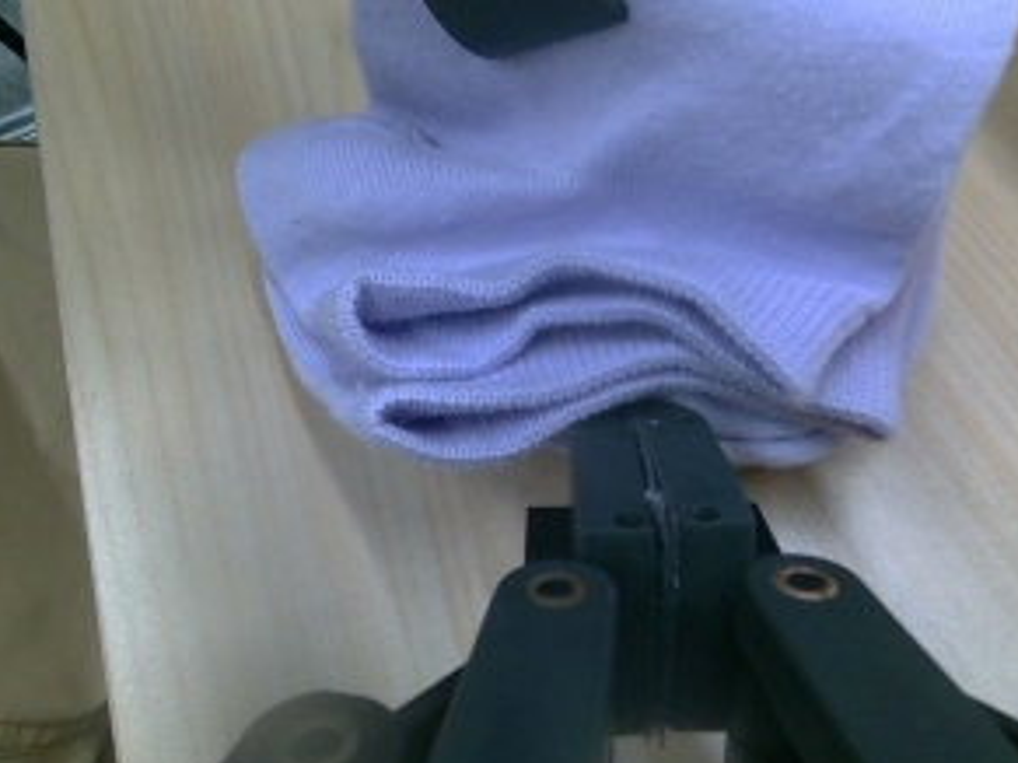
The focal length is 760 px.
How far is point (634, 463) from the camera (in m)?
0.08
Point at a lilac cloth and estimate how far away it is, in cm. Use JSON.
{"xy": [613, 218], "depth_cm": 9.8}
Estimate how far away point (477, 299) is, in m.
0.10
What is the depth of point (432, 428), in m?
0.10
